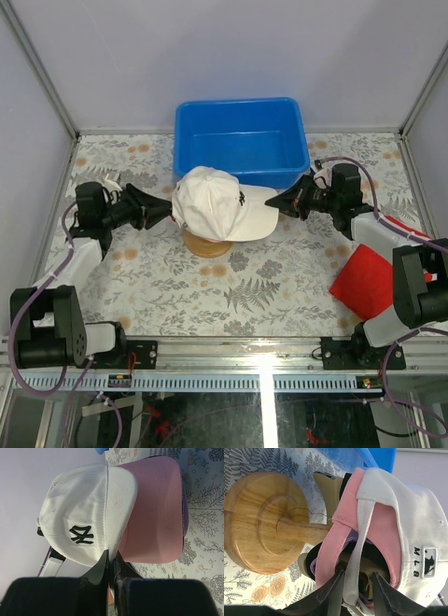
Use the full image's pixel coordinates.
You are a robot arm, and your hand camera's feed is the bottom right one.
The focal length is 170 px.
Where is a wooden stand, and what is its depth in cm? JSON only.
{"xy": [260, 523], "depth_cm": 22.1}
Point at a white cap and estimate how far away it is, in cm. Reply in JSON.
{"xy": [416, 519], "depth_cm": 15.7}
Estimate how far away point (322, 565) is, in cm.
14.5
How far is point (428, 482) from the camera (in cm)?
83.1
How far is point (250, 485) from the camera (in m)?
0.203
